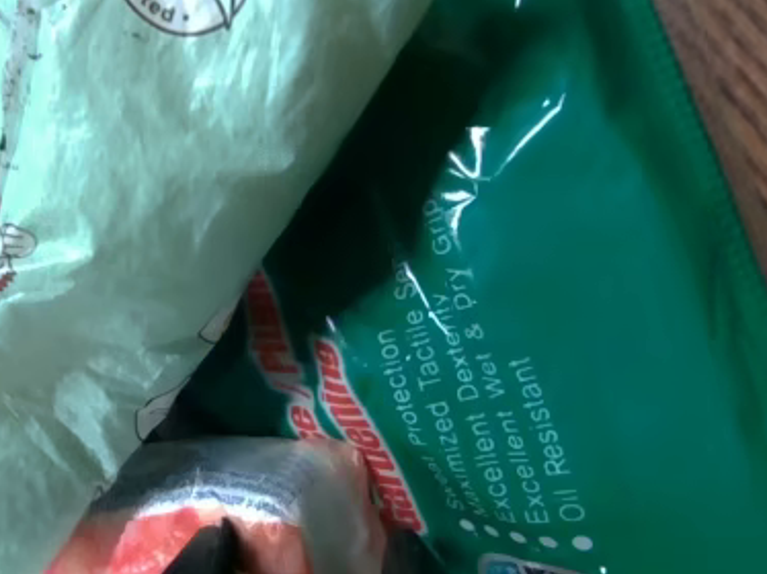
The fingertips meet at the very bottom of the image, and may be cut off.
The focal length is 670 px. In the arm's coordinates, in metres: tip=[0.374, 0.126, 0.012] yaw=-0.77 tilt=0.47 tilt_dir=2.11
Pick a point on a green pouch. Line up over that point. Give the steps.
Green pouch: at (511, 324)
Spot straight below the gripper: (306, 557)
Gap right in the picture ≈ 0.023 m
Gap up in the picture ≈ 0.036 m
Picture right, in the arm's axes = (cos(yaw), sin(yaw)) = (cos(-0.77), sin(-0.77)) = (0.718, -0.696)
Picture up, in the arm's axes = (-sin(yaw), cos(yaw)) = (0.696, 0.718)
Move = gap right · picture right + gap up · picture up = 0.023 · (0.718, -0.696) + 0.036 · (0.696, 0.718) = (0.042, 0.010) m
Goal = tip + move = (0.374, 0.126) + (0.042, 0.010) = (0.416, 0.136) m
Length of the move = √(0.042² + 0.010²) = 0.043 m
Lined up before moving (within 0.02 m)? 0.043 ≥ 0.02, so no
